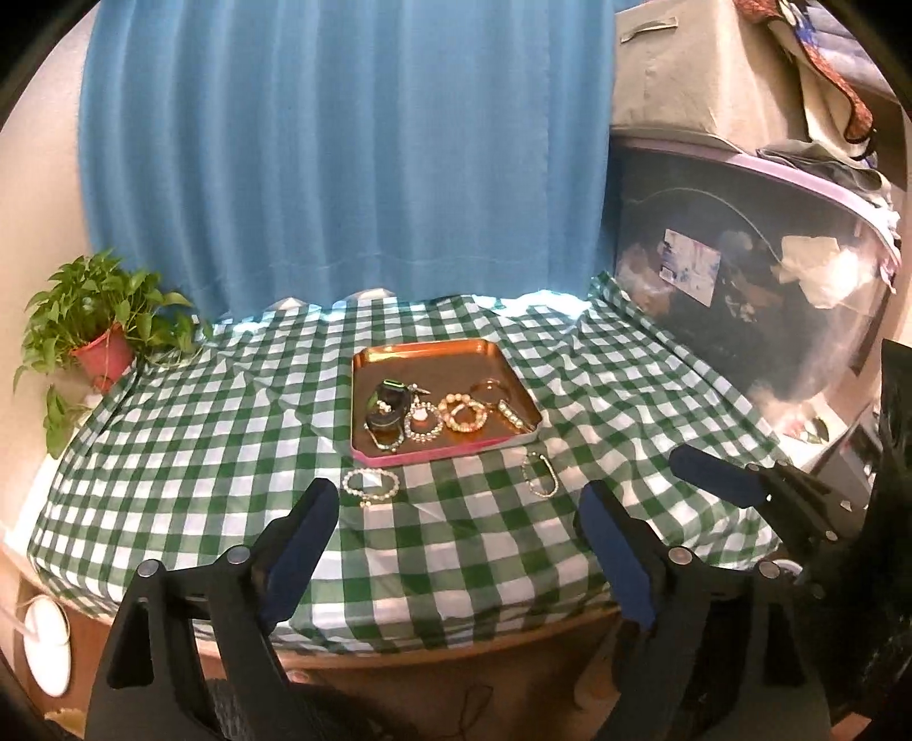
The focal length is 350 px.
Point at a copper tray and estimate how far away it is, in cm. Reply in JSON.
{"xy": [448, 366], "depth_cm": 58.5}
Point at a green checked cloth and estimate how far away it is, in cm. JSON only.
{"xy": [185, 461], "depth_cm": 38.0}
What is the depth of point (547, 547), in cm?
32.4
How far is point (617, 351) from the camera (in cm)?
63.8
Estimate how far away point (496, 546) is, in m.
0.326
